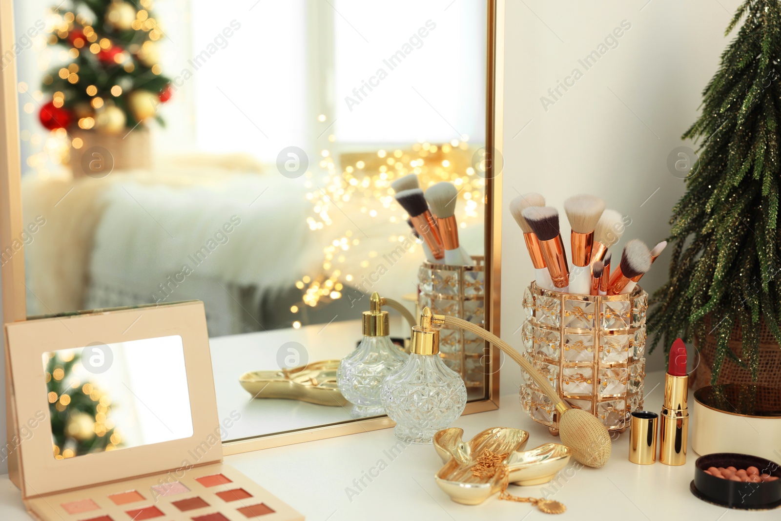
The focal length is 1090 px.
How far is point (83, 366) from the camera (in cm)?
85.7
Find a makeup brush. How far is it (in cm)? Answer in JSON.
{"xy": [582, 238], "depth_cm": 94.4}
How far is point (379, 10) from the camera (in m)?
0.977
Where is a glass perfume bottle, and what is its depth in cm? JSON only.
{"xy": [422, 388], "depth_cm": 92.6}
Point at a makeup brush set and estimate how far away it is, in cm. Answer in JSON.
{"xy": [582, 247], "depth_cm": 94.8}
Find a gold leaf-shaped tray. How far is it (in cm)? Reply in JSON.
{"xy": [498, 445], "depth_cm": 92.2}
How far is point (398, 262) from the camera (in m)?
1.018
